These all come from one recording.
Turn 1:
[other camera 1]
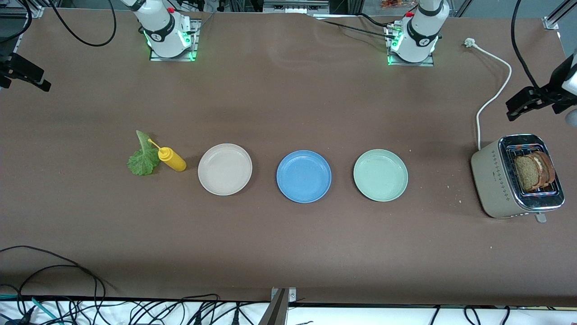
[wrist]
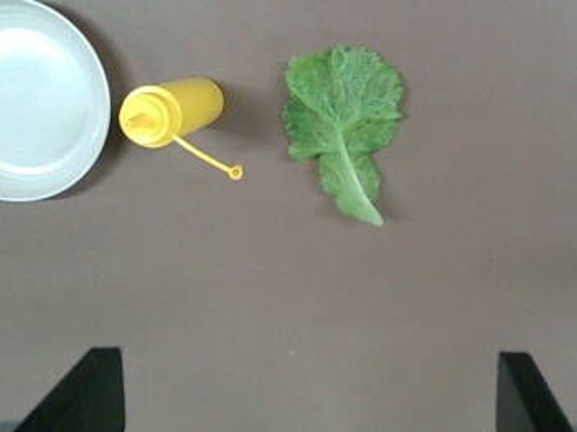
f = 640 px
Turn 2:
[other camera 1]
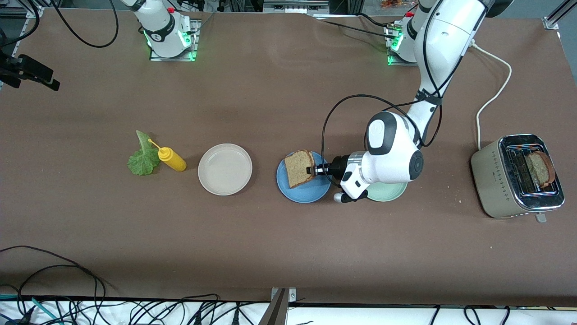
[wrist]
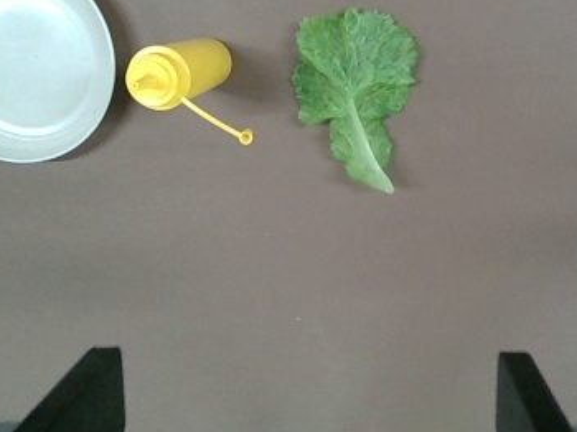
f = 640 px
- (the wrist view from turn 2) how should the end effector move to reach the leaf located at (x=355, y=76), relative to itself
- Right: 0.012 metres, up: 0.063 metres and forward: 0.426 metres.
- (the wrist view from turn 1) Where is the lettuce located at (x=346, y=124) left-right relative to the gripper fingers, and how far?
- Right: 0.004 metres.
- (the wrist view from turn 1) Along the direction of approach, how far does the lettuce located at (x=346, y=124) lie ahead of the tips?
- Approximately 0.438 metres.
